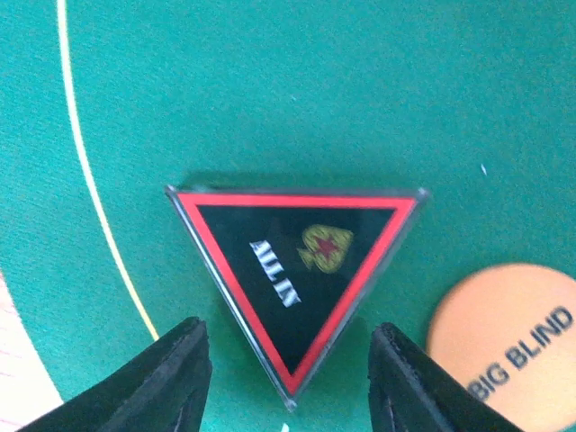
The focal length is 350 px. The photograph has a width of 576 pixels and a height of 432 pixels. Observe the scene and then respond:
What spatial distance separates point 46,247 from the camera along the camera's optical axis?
104mm

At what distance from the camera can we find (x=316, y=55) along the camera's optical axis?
0.320ft

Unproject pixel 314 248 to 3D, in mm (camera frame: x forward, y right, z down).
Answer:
(90, 7, 9)

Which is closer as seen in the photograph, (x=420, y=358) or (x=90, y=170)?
(x=420, y=358)

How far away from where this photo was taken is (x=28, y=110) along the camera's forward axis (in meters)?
0.10

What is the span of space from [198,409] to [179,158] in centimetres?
6.7

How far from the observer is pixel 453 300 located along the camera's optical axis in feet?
0.32

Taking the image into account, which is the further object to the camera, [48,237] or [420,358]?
[48,237]

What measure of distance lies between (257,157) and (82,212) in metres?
0.05

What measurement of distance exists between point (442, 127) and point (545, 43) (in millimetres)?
35

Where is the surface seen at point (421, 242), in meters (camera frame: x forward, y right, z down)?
(0.099, 0.037, 0.008)

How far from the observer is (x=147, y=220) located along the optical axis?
0.10 metres

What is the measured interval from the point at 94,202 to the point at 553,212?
0.429 ft

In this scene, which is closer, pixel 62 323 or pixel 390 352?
pixel 390 352

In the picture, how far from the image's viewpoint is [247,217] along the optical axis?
0.297ft

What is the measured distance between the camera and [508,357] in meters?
0.10

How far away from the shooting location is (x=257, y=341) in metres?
0.09

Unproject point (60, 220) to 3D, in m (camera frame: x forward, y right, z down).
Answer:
(0.104, -0.068, 0.002)

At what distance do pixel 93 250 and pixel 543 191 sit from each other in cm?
13.0

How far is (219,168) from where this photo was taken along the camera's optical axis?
0.10 metres

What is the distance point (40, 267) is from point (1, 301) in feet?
0.06
